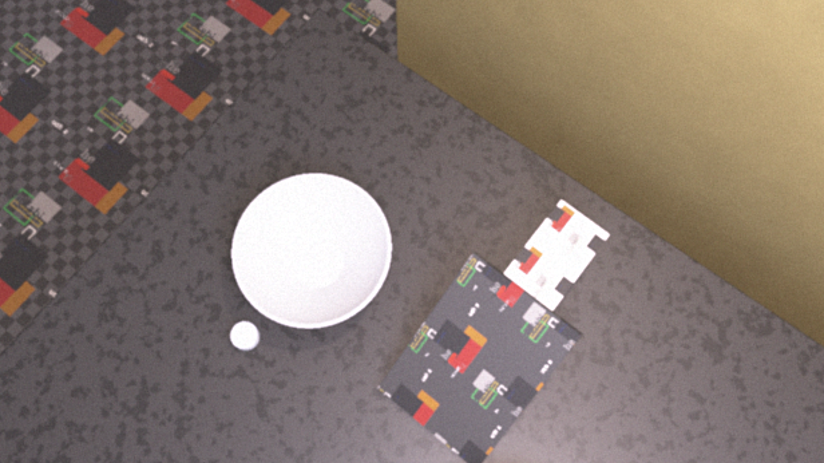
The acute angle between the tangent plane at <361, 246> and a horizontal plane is 44°.
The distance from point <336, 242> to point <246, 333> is 5.3 in.
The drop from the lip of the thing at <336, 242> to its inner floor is 2.1 in.
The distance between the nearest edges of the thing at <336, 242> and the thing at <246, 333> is 1.4 in.
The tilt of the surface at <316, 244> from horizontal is 1°.
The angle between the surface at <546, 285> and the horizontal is 0°.
